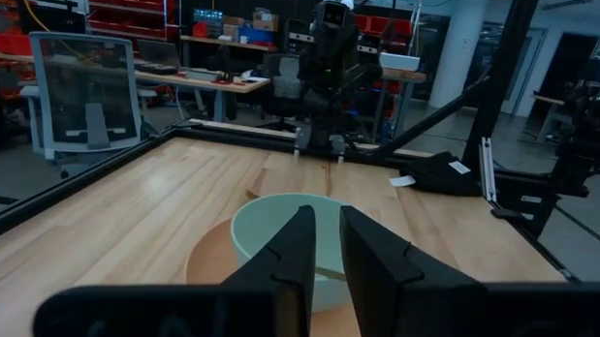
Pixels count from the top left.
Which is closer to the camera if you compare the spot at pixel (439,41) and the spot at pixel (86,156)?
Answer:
The spot at pixel (86,156) is closer.
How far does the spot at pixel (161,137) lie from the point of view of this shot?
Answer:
Around 0.73 m.
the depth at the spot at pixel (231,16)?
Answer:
The spot at pixel (231,16) sits about 3.74 m away.
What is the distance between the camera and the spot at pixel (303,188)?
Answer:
0.60 m or so.
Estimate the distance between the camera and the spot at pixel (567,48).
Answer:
Around 4.66 m.
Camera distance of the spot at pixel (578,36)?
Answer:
The spot at pixel (578,36) sits about 4.58 m away.
